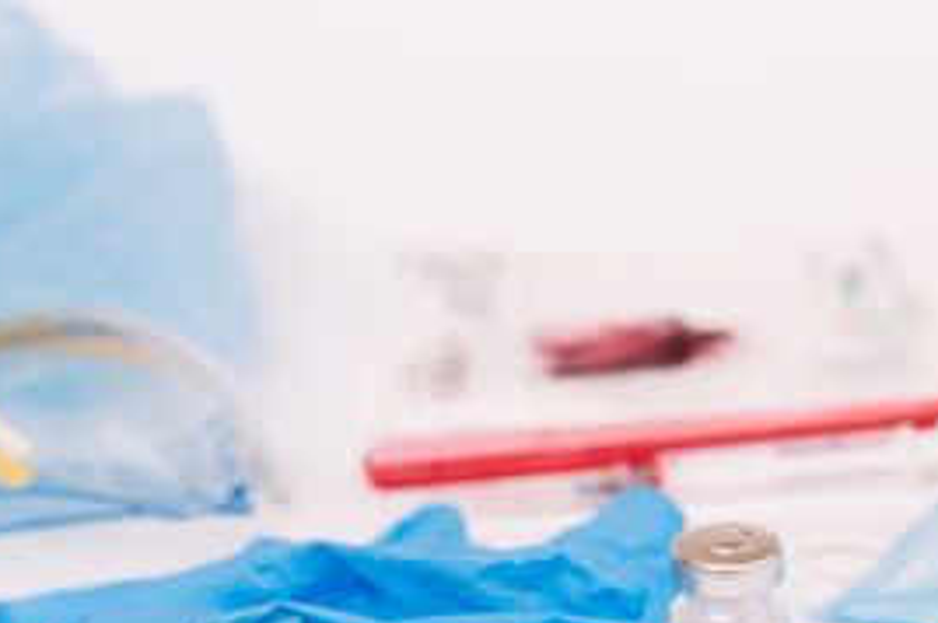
I'd like the real length of the vial cap, please.
Answer: 0.018 meters.
